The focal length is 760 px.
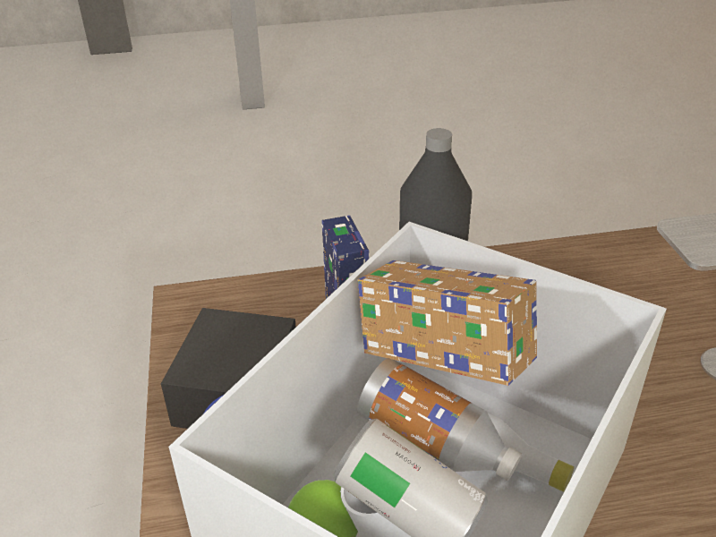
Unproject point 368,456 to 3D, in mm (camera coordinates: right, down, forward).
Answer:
(9, 158, 639)

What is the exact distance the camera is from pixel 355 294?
2.719 feet

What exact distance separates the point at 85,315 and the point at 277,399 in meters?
1.471

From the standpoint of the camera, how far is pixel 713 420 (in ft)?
3.068

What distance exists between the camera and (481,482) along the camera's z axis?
2.830 ft

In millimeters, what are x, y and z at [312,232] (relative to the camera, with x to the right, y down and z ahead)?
(-141, -113, 2372)

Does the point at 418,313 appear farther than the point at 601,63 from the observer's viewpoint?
No

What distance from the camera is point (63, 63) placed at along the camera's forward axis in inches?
137.97

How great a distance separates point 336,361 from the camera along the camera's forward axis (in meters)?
0.841

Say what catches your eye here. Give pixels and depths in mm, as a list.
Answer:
- bottle (436,420): 742 mm
- box (450,319): 736 mm

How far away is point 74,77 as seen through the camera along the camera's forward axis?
11.057 ft

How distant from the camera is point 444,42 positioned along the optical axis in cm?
364.0

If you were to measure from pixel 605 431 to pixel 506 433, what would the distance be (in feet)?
0.683

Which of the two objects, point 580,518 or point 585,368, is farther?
point 585,368

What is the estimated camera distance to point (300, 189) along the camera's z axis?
2.580 m

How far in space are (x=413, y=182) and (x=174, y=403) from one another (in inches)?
15.31

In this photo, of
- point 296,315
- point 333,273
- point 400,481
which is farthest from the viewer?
point 296,315

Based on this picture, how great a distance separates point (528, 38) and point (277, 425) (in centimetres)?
329.1
